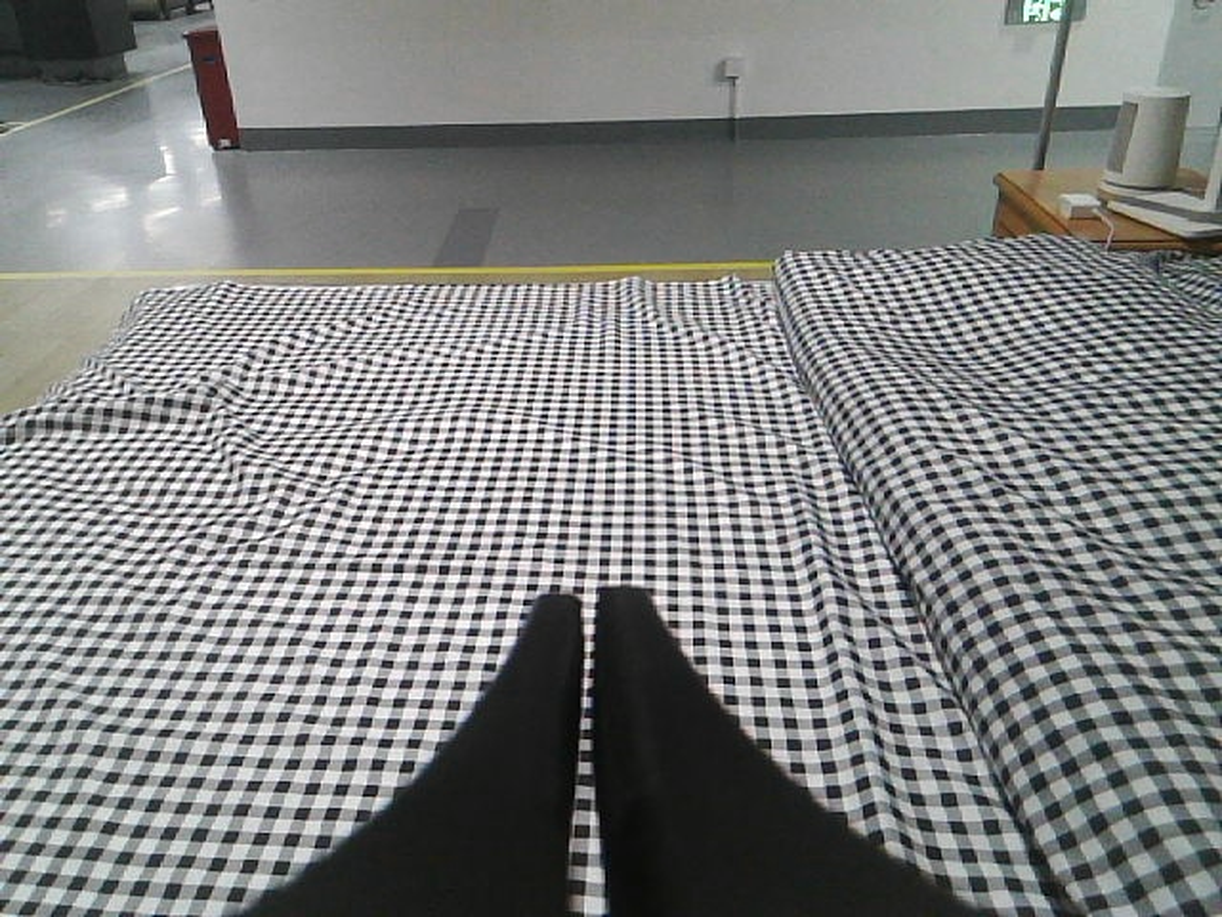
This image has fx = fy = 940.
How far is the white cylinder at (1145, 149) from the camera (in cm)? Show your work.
Real size ≈ 18.1 cm
Endpoints: (1137, 188), (1159, 86)
Size in the image = √((1159 - 1137)² + (188 - 86)²) = 104 px
Depth = focal length · real size / size in the image = 940 · 18.1 / 104 = 163.6 cm
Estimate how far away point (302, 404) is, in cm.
114.2
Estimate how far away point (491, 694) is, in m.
0.088
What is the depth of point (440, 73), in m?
4.187
